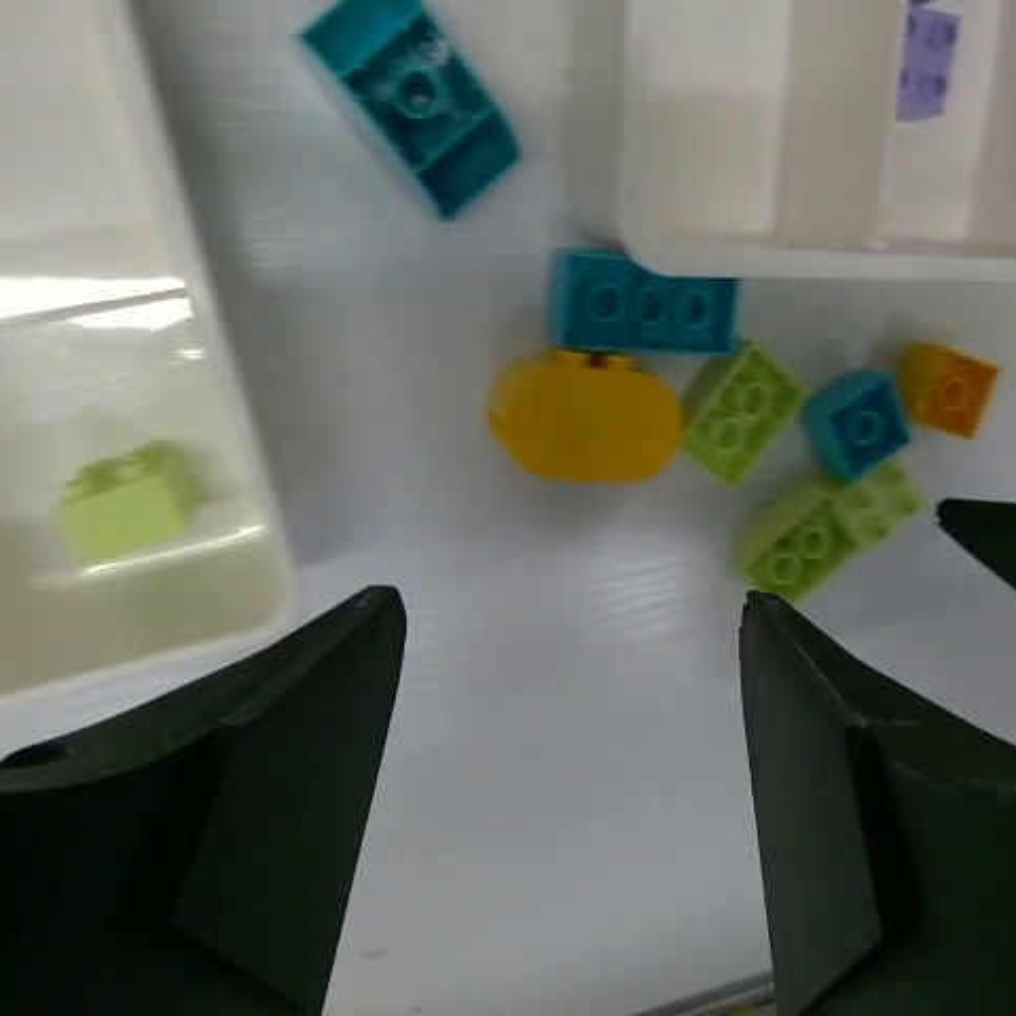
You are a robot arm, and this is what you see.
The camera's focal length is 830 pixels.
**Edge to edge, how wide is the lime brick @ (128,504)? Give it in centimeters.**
4.2

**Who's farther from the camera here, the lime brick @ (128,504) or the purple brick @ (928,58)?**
purple brick

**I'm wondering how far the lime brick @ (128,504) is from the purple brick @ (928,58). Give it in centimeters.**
29.8

